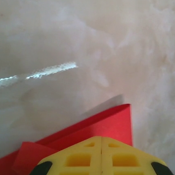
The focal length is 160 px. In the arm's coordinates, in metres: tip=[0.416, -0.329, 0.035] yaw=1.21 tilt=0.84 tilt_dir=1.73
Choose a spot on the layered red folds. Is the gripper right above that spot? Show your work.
Layered red folds: pixel (107, 123)
Going straight down, the gripper lands at: (86, 137)
Gap right in the image ≈ 0.012 m
Gap up in the image ≈ 0.008 m
Image right, in the arm's axes = (cos(yaw), sin(yaw)) = (cos(1.21), sin(1.21)) = (0.353, 0.936)
Image up, in the arm's axes = (-sin(yaw), cos(yaw)) = (-0.936, 0.353)
Move = gap right × image right + gap up × image up = 0.012 × (0.353, 0.936) + 0.008 × (-0.936, 0.353) = (-0.003, 0.014) m
Goal = tip + move = (0.416, -0.329) + (-0.003, 0.014) = (0.413, -0.315) m
Distance to move = √((-0.003)² + 0.014²) = 0.014 m
Lined up (within 0.02 m)? 0.014 < 0.02, so yes
